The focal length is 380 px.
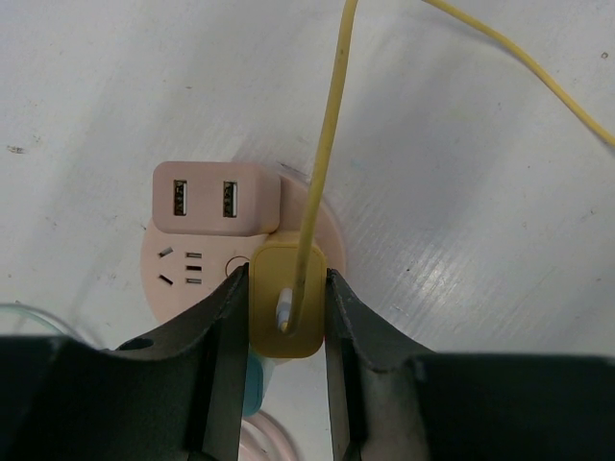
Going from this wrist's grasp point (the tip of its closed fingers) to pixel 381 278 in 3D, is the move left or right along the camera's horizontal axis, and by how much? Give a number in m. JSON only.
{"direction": "right", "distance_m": 0.045}

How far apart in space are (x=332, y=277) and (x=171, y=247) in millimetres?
98

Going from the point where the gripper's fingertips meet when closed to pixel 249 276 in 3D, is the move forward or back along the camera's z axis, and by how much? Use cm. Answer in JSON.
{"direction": "back", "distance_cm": 1.9}

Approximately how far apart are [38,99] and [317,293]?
7.18 inches

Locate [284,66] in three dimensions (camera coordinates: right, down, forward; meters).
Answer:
(-0.010, -0.082, 0.185)

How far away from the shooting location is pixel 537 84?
17.8 centimetres

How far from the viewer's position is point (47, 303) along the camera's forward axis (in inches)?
8.28

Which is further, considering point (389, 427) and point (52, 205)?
point (52, 205)

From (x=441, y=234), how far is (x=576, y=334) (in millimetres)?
88

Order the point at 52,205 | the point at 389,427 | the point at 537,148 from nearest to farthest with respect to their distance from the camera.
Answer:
1. the point at 389,427
2. the point at 537,148
3. the point at 52,205

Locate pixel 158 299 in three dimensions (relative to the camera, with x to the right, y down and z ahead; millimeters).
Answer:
(-79, 35, 199)

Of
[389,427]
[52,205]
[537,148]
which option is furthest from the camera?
[52,205]

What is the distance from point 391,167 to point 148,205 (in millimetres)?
128

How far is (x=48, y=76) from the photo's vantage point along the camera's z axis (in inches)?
7.60

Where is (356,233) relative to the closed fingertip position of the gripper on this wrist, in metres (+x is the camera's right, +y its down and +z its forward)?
(0.032, -0.017, 0.044)

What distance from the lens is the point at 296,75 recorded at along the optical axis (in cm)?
18.5

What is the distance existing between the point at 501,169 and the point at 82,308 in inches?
9.27

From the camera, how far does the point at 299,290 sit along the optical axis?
0.383 feet

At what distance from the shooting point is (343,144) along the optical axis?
0.617 feet

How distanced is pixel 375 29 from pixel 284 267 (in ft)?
0.421

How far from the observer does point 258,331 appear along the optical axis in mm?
85

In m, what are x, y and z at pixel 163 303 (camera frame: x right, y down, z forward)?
(-0.075, 0.037, 0.199)

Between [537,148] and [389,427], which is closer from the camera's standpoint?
[389,427]

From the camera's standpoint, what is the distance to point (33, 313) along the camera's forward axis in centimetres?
21.2

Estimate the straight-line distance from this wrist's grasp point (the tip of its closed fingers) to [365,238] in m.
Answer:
0.059

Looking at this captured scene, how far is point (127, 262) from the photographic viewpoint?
0.204m
